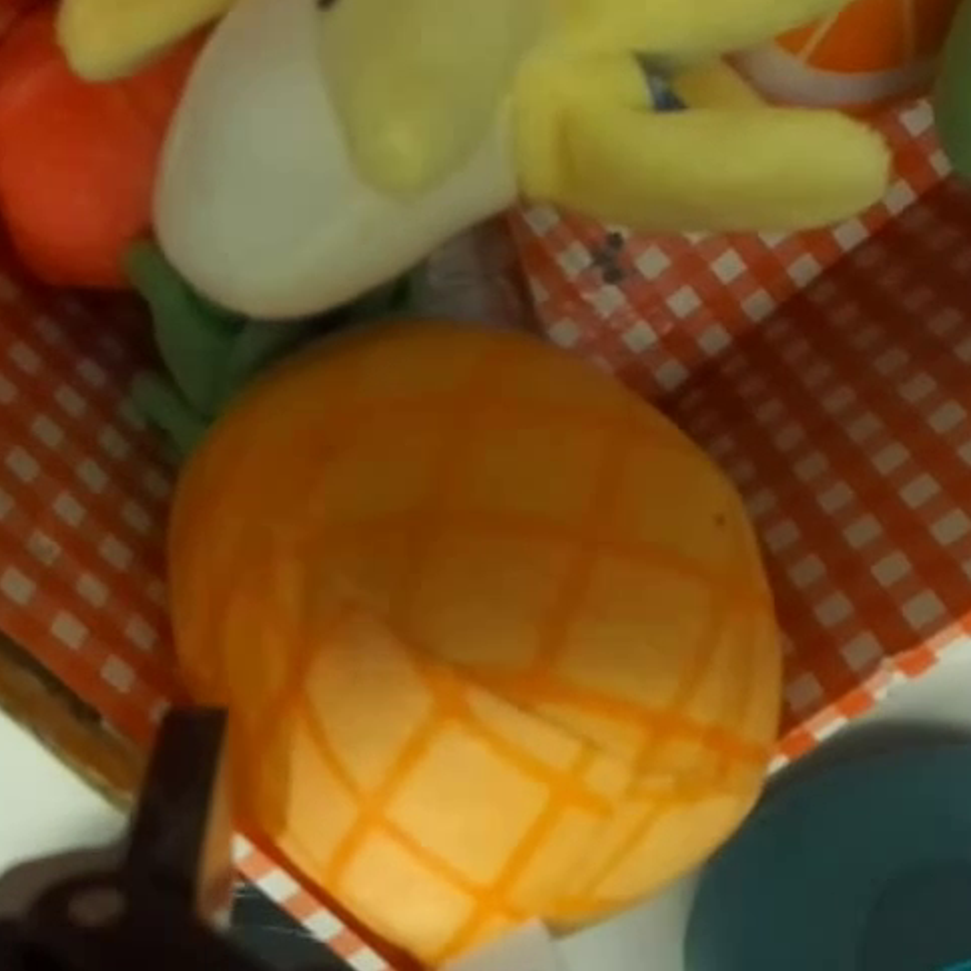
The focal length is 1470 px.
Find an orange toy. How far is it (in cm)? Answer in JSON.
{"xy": [472, 596], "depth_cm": 17.9}
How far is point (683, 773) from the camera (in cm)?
18.7
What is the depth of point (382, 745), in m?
0.184
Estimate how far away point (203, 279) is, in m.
0.201
